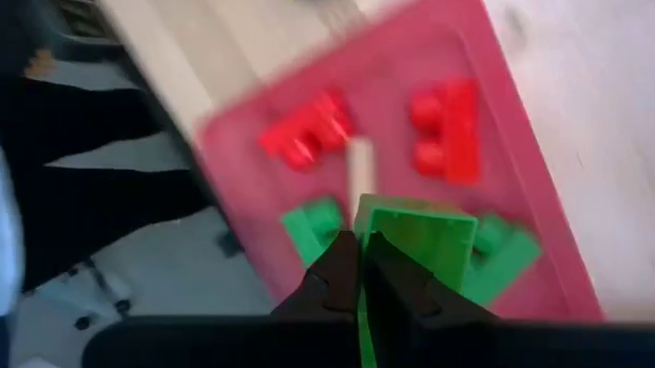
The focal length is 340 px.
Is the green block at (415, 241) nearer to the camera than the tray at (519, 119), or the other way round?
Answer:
the green block
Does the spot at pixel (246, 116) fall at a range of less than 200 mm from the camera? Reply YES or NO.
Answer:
NO
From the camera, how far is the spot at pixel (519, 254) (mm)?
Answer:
207 mm
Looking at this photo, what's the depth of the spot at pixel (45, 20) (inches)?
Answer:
10.3 in
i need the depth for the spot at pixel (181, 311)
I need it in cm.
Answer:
164.7 cm
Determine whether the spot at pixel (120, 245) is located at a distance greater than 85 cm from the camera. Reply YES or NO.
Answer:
YES
